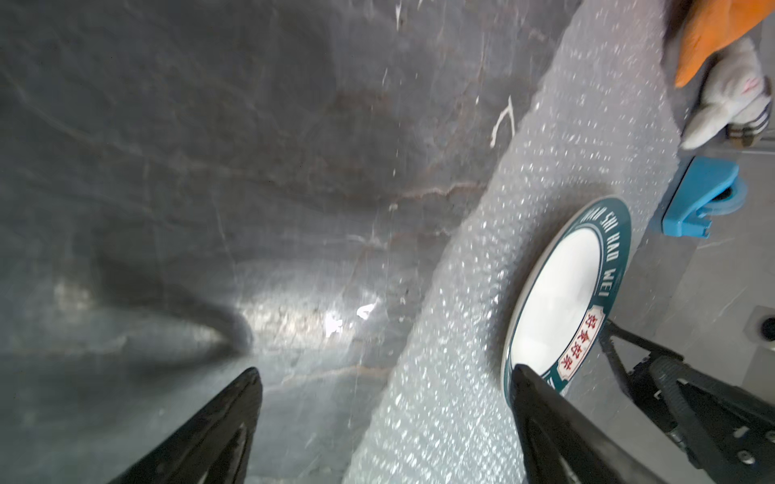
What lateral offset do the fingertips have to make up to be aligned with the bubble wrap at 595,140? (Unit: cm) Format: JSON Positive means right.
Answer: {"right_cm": 15.7}
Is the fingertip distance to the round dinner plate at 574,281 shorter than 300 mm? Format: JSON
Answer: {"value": true}
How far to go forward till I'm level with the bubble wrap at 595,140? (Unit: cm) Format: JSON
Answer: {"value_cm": 14.8}
